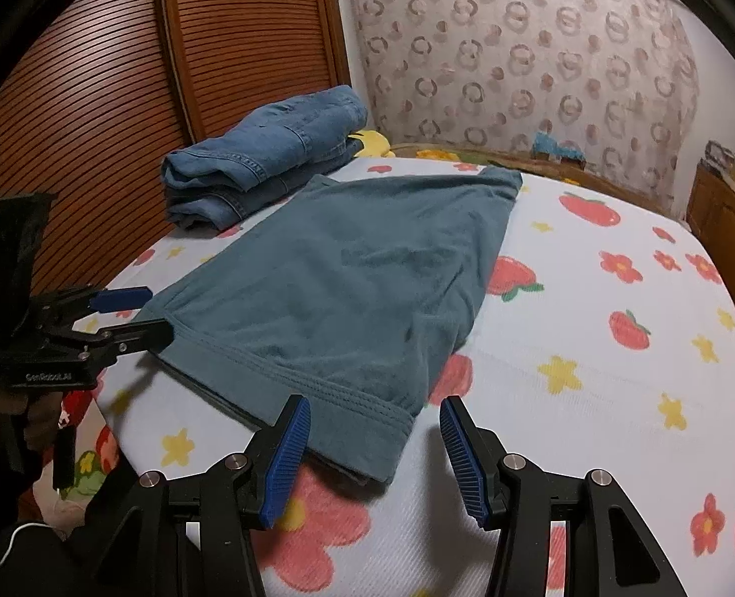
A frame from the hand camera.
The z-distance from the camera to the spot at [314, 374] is 5.4 in.
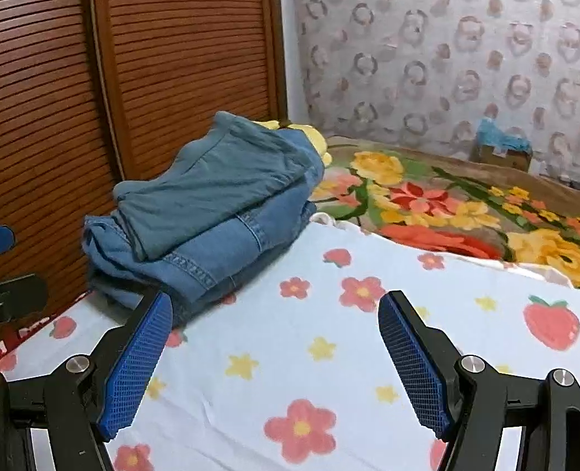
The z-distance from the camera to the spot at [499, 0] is 50.6 in.
